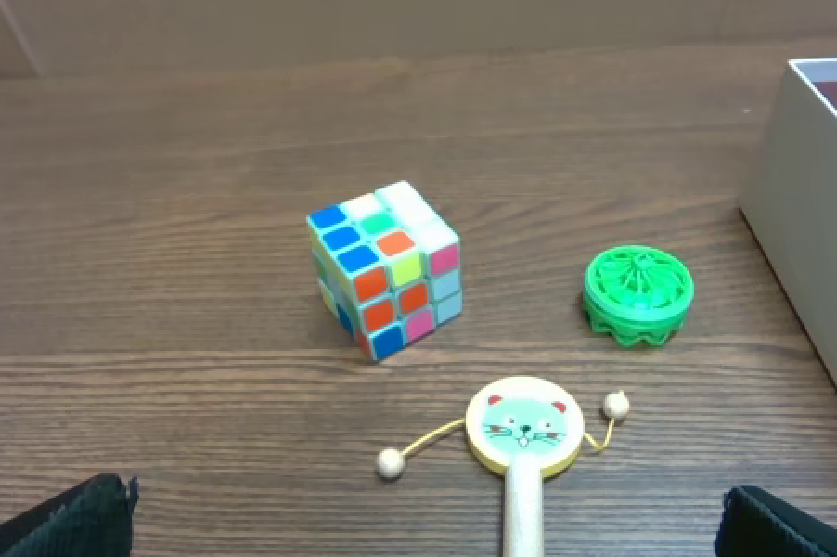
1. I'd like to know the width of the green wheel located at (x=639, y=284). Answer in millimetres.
51 mm
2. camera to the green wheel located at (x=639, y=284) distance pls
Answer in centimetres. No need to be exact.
29 cm
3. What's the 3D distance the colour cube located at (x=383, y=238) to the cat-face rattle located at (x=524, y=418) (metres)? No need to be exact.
0.10 m
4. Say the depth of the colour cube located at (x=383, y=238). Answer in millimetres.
280 mm
